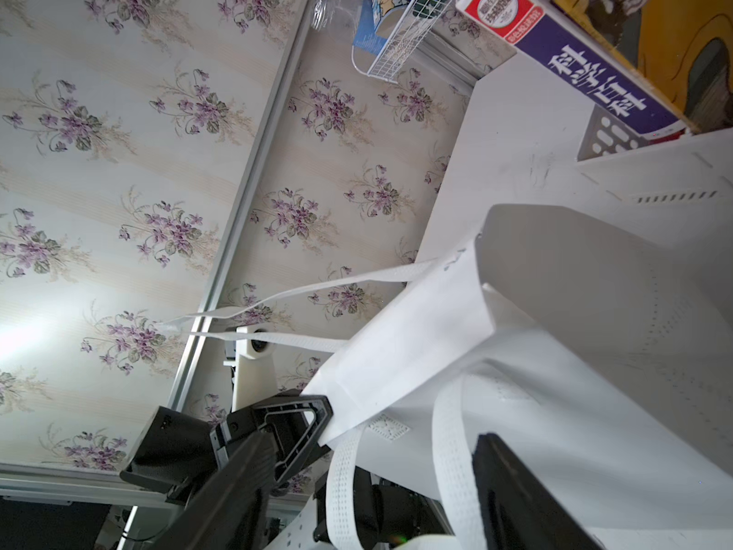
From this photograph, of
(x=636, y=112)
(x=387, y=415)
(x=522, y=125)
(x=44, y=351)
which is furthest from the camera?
(x=44, y=351)

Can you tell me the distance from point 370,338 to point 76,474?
765 millimetres

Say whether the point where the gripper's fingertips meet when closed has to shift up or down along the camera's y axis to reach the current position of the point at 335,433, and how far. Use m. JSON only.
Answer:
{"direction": "down", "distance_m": 0.064}

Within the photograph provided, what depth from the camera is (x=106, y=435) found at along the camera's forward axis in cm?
60.4

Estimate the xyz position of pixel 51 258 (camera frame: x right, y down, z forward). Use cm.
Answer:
(-56.0, -2.8, 54.8)

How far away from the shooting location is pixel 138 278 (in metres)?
0.59

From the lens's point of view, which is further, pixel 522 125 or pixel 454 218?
pixel 454 218

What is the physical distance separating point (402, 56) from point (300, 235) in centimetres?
37.0

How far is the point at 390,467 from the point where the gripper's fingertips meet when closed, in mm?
186

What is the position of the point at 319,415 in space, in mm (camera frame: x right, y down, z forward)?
(-38, 106, 250)

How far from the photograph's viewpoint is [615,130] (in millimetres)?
284

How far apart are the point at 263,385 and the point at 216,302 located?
366mm

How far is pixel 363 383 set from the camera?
0.20 m

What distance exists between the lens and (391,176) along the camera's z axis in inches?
28.32

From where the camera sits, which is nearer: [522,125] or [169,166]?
[522,125]

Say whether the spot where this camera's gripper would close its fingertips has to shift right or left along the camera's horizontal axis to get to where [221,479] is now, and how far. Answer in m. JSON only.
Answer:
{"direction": "left", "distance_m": 0.035}

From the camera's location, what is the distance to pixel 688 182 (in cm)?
23.8

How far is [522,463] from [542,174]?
1.453ft

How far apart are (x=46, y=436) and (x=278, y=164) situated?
0.65 m

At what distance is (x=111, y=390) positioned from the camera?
599 millimetres

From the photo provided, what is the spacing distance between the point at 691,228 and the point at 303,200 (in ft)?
1.95

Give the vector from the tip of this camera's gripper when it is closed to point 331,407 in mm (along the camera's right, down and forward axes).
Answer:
(-28, 47, 147)

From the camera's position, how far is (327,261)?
0.70m

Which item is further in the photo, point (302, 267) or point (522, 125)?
point (302, 267)

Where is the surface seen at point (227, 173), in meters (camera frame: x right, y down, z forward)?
(-0.280, -0.191, 0.617)

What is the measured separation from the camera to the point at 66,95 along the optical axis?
0.53 metres

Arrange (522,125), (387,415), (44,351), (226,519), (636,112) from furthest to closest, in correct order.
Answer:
(44,351)
(522,125)
(636,112)
(387,415)
(226,519)
